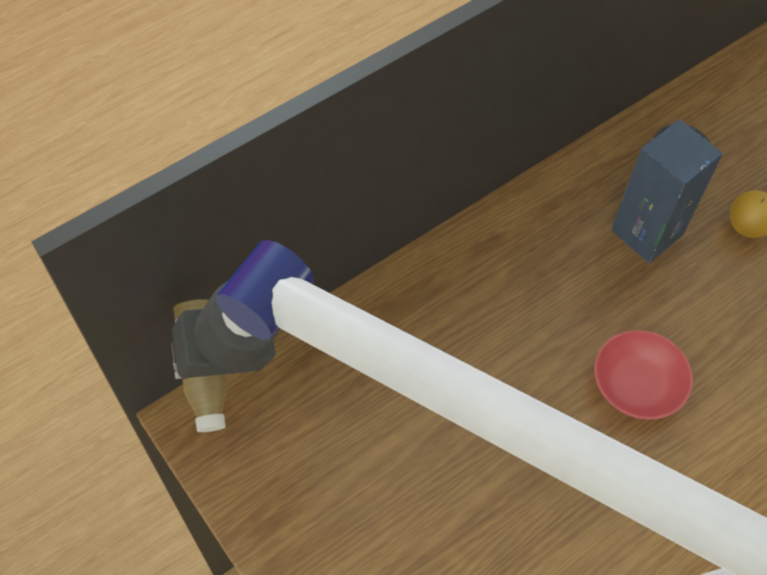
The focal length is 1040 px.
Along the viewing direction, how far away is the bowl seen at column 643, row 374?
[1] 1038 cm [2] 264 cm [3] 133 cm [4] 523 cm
3
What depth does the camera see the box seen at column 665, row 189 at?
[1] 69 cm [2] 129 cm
2
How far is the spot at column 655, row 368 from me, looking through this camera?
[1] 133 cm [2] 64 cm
1
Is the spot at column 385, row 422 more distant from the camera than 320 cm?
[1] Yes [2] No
2
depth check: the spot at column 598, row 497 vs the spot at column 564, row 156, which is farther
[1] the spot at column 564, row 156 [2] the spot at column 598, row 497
1
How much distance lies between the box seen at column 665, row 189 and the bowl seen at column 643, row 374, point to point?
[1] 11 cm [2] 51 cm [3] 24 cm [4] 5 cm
3
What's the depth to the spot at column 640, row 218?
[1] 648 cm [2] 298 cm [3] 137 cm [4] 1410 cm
3
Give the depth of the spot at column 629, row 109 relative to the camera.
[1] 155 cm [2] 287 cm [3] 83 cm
1
